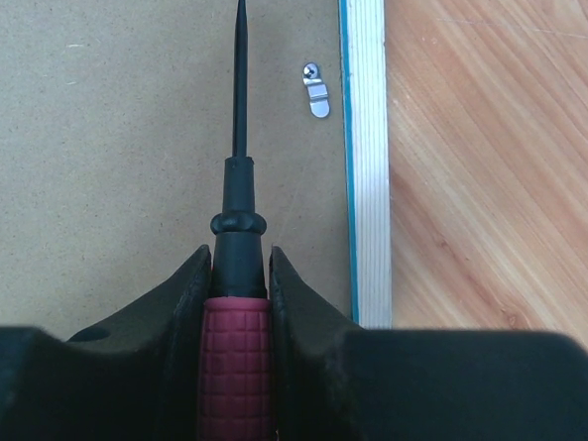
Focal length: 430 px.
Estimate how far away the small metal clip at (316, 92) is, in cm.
17.4
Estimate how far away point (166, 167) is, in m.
0.176
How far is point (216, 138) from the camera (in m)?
0.177
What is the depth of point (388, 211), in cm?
17.7
